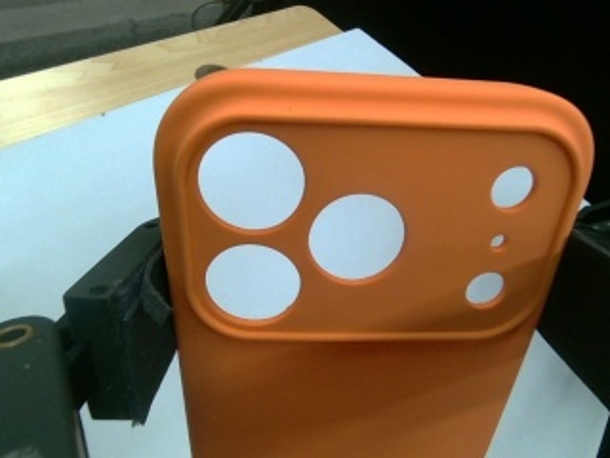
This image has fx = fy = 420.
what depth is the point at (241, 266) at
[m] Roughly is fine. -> 0.33
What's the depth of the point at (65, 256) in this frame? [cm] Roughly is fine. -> 30
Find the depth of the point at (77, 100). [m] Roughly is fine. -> 0.41
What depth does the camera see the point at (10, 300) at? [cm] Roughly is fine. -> 27
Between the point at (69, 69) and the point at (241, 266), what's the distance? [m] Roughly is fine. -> 0.30
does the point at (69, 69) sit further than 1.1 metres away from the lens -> no
